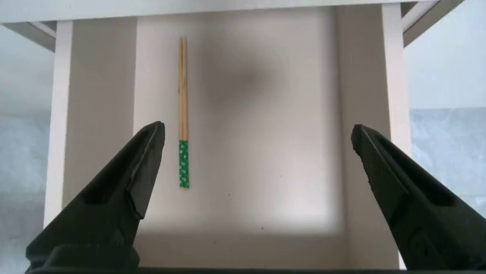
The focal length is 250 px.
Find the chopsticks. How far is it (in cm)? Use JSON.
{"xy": [184, 114], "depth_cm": 41.0}
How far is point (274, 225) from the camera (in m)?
0.371
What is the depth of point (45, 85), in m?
0.402
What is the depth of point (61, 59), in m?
0.267
